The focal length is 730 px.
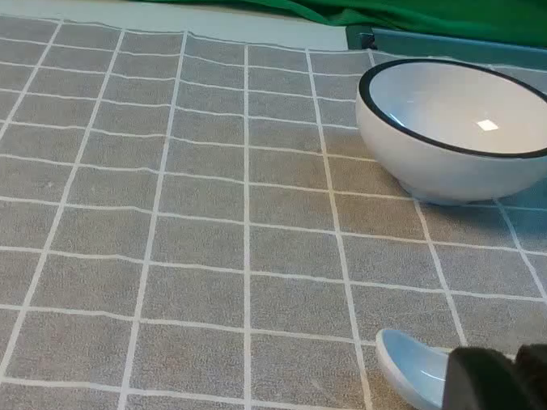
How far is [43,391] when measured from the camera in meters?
0.27

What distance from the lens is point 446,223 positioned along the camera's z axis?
40.1 cm

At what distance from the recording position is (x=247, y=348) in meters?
0.30

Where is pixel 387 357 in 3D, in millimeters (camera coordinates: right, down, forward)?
(41, 56, 270)

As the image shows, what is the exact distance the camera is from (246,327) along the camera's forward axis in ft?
1.03

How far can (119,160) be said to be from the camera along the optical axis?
40.7cm

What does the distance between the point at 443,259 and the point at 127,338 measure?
0.547ft

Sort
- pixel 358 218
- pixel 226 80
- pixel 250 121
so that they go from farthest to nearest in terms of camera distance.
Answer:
pixel 226 80 → pixel 250 121 → pixel 358 218

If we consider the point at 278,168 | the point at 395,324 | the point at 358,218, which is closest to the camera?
the point at 395,324

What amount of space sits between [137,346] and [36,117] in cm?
19.6

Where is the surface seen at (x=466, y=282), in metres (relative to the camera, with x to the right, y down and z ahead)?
(0.093, 0.038, 0.363)

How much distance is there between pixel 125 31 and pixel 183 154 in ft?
0.58

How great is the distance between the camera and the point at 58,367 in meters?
0.28

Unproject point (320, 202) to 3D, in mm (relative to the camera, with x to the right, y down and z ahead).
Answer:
(25, -1, 401)

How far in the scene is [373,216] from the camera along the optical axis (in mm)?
397

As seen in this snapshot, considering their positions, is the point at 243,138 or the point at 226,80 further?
the point at 226,80

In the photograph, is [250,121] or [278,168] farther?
[250,121]

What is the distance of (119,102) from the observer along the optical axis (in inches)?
18.13

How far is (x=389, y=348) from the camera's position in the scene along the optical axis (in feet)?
0.90

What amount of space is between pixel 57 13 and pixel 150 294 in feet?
1.07

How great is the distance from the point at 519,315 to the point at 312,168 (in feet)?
0.46

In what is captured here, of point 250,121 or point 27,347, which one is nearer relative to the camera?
point 27,347

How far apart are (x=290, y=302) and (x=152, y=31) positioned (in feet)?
1.00
